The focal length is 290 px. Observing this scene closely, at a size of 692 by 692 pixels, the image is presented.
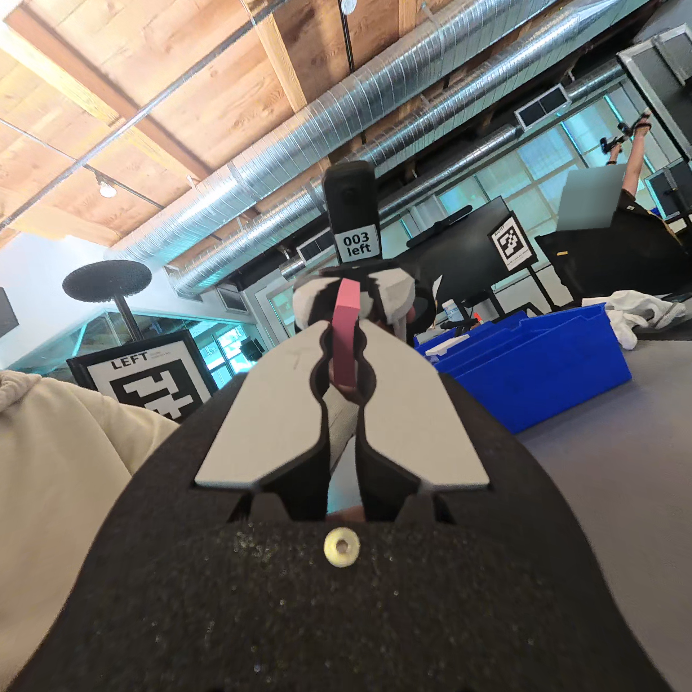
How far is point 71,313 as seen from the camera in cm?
274.9

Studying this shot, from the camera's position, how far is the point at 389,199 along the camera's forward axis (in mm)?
4608

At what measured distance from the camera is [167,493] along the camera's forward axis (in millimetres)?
60

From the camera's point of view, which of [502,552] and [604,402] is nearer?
[502,552]

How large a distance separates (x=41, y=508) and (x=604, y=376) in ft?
2.115

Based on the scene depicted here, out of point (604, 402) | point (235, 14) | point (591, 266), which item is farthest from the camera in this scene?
point (235, 14)

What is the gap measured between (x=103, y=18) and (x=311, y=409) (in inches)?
120.66

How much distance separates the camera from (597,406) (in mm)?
348

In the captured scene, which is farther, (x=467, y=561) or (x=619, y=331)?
(x=619, y=331)

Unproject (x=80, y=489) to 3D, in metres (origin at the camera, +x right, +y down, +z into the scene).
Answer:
(-0.294, 0.160, 0.322)

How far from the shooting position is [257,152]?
8.768 feet

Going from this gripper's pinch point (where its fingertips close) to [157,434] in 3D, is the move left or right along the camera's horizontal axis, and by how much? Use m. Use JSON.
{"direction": "left", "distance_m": 0.264}

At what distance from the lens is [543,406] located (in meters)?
0.370

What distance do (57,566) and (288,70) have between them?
319.2 centimetres

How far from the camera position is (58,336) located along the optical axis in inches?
110.45

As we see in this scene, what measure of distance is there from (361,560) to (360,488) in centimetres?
3.2

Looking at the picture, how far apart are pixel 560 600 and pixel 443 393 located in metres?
0.049

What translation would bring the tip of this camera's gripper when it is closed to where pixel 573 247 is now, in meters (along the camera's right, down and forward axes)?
(1.203, -0.510, 1.388)

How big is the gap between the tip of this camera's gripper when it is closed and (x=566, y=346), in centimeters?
35.2

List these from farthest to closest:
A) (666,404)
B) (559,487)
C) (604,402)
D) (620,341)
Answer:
(620,341)
(604,402)
(666,404)
(559,487)

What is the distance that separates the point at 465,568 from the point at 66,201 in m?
4.013

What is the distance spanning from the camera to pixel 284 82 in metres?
2.445

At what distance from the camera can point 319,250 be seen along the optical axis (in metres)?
4.725

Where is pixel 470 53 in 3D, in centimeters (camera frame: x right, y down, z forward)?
(112.2, -264.3, 262.4)

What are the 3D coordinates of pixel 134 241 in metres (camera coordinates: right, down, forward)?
(-2.122, -1.049, 2.909)

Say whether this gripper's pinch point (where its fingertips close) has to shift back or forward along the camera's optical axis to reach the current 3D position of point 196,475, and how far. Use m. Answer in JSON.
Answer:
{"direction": "back", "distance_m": 0.079}
